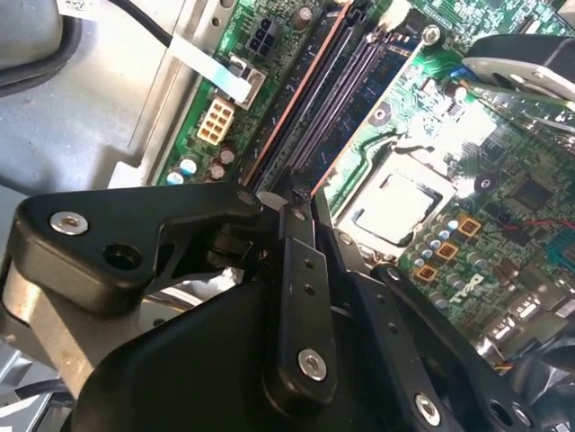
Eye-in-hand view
depth at pixel (52, 136) - 183 millimetres.
sensor-to-pixel (458, 286) distance - 221 millimetres.
pixel (58, 53) z-depth - 158 millimetres.
pixel (127, 232) z-depth - 75 millimetres.
d(pixel (458, 286), pixel (89, 67)) - 239 millimetres.
estimated depth of pixel (89, 67) - 169 millimetres.
pixel (152, 272) to pixel (127, 232) dist - 11 millimetres.
straight-line distance pixel (58, 53) to pixel (52, 136) - 45 millimetres.
